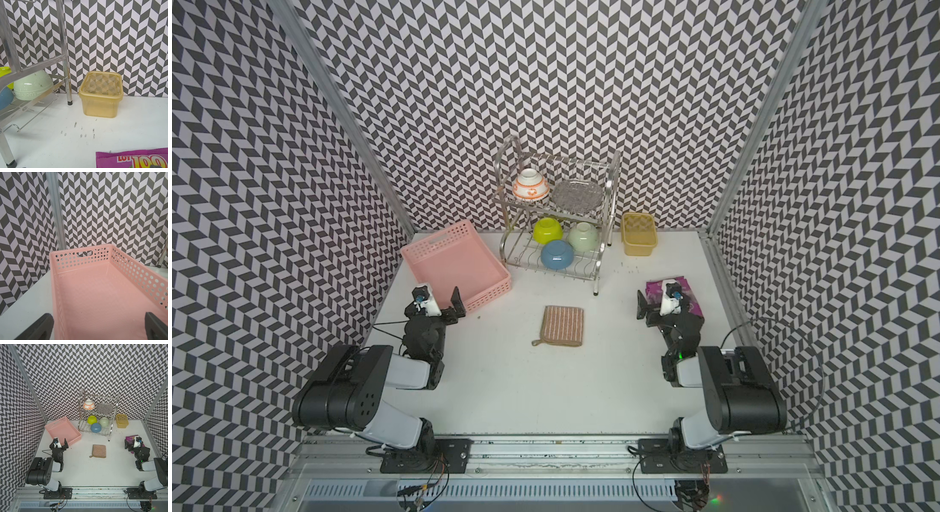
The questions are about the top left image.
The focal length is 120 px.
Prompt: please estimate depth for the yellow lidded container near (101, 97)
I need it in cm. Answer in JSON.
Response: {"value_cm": 30.3}

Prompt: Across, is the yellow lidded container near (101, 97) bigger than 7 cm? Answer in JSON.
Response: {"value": true}

